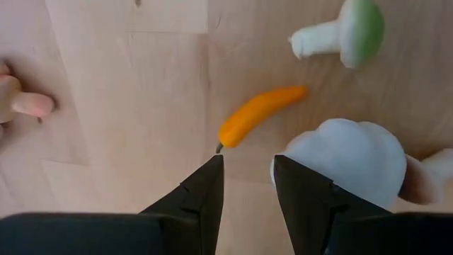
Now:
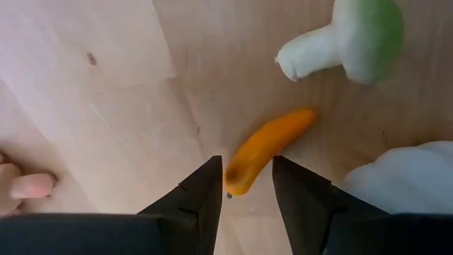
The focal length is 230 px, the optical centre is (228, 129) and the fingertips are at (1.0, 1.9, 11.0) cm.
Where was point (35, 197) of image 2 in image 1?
[33, 115]
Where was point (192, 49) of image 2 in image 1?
[227, 14]
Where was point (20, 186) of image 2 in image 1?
[22, 102]
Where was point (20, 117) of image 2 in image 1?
[46, 35]
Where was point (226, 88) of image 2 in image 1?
[243, 53]
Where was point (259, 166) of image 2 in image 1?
[251, 126]
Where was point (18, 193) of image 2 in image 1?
[18, 107]
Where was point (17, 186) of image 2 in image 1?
[18, 101]
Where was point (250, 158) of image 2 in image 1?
[245, 118]
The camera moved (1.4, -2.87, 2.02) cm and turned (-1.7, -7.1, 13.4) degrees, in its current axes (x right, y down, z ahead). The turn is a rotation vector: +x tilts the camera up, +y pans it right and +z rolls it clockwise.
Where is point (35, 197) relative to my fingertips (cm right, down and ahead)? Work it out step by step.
In image 1: (33, 115)
Lens distortion: small
Corrected for the turn = (33, 115) rotated by (1.7, 7.1, -13.4) degrees = (79, 148)
Disparity in y = 148 - 197 = -49 px
Pixels from centre = 148 - 129 = 19 px
Depth = (focal length * move down - pixels from centre * move ahead) / disparity = (230 * (-2.87) - 19 * 2.02) / (-49) = (-660.1 - 38.38) / (-49) = -698.48 / (-49) = 14.3 cm
Right of the camera ≈ -12.2 cm
Down from the camera ≈ 4.2 cm
Offset = (right, down, depth) - fingertips = (-12.2, 4.2, 14.3) - (1.0, 1.9, 11.0) = (-13.2, 2.3, 3.3) cm
Between the fingers? no
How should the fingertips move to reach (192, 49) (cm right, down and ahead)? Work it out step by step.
In image 1: (227, 14)
Lens distortion: small
Corrected for the turn = (227, 14) rotated by (1.7, 7.1, -13.4) degrees = (228, 5)
Disparity in y = 5 - 49 = -44 px
Pixels from centre = 5 - 129 = -124 px
Depth = (focal length * move down - pixels from centre * move ahead) / disparity = (230 * (-2.87) - (-124) * 2.02) / (-44) = (-660.1 - (-250.48)) / (-44) = -409.62 / (-44) = 9.3 cm
Right of the camera = (x - centre x) * depth / focal length = (192 - 228) * 9.3 / 230 = -1.5 cm
Down from the camera = (y - centre y) * depth / focal length = (49 - 129) * 9.3 / 230 = -3.2 cm
Offset = (right, down, depth) - fingertips = (-1.5, -3.2, 9.3) - (1.0, 1.9, 11.0) = (-2.5, -5.1, -1.7) cm
Between the fingers? no
